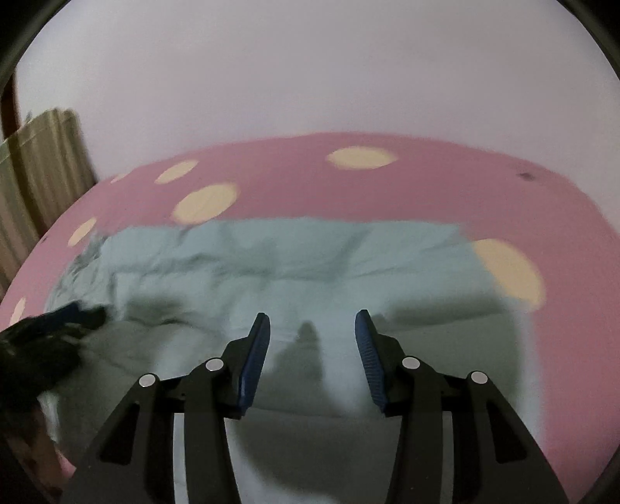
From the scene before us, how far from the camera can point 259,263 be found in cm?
20.3

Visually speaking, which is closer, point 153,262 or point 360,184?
point 153,262

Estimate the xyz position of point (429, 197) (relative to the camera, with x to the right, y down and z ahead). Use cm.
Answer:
(14.2, -8.2, 25.9)

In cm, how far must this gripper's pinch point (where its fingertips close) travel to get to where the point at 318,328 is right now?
3.4

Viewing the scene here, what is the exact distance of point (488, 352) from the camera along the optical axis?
12.8 centimetres

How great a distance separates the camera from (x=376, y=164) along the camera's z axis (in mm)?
326

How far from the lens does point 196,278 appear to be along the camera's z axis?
19.5cm

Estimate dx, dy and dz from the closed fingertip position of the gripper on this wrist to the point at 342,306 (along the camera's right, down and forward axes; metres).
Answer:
(0.021, -0.006, 0.043)

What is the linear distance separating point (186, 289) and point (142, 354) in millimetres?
71

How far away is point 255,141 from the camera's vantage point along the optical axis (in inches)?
18.52

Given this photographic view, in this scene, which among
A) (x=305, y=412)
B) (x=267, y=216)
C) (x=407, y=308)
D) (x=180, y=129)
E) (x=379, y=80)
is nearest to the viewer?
(x=305, y=412)

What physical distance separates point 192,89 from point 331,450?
0.70 metres

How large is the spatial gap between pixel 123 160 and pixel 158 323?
798 millimetres

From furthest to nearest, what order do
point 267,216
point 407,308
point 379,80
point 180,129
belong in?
point 180,129
point 379,80
point 267,216
point 407,308

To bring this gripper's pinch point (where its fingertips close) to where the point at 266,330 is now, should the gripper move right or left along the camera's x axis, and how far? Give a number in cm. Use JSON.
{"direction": "left", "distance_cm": 2.4}

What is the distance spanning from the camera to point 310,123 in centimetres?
47.0

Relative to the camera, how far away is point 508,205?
24.1 cm

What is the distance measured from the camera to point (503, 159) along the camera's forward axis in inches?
13.92

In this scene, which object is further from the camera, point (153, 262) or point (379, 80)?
point (379, 80)

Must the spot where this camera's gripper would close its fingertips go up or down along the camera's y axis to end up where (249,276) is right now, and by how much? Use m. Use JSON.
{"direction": "up", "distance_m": 0.027}

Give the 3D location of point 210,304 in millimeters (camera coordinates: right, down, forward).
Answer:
(-81, 31, 179)

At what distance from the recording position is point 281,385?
0.433 feet

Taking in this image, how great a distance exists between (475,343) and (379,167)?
27.1cm

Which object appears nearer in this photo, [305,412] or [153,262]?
[305,412]

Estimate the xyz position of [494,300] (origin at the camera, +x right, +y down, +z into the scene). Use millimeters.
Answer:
(147, 29, 151)

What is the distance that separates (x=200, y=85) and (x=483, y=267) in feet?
2.18

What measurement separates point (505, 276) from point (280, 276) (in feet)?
0.68
